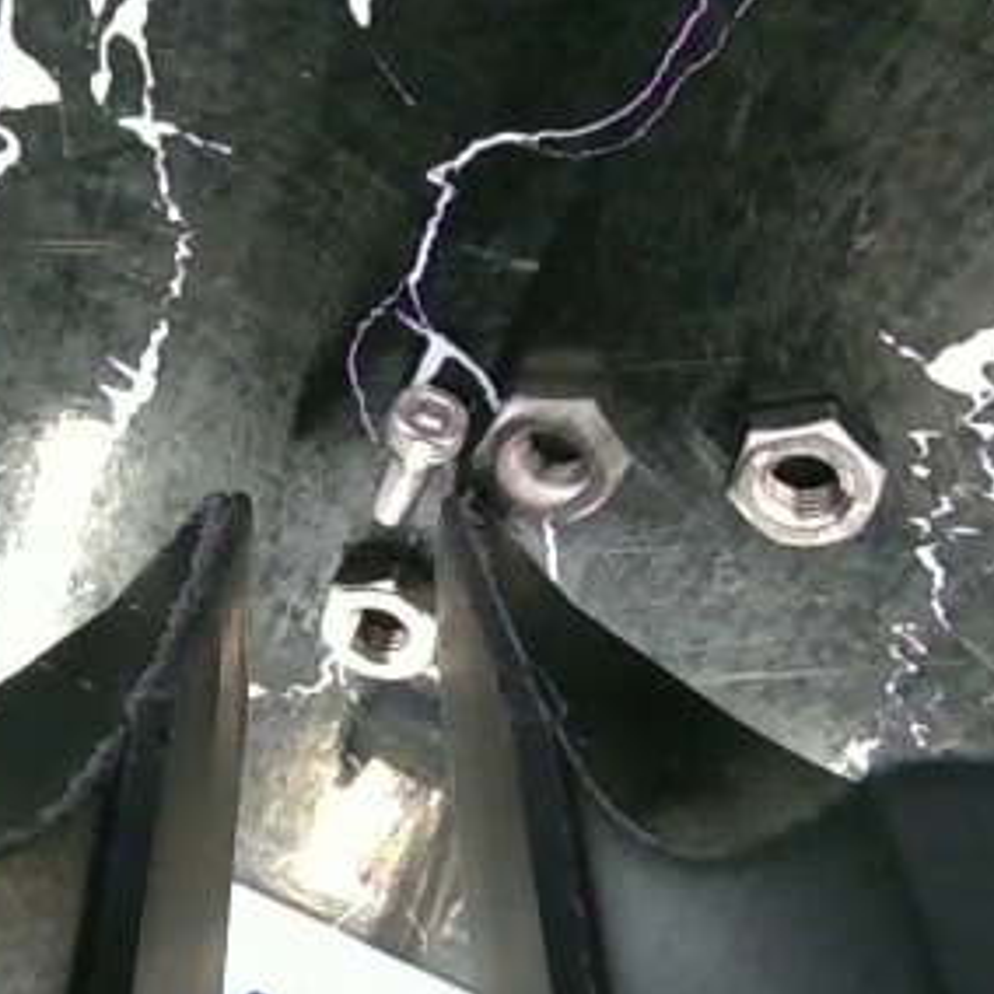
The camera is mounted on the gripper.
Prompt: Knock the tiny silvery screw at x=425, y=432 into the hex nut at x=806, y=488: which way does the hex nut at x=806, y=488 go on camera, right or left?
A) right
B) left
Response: A)

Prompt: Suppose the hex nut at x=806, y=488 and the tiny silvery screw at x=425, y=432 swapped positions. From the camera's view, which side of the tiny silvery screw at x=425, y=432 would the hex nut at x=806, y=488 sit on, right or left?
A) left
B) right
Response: A)

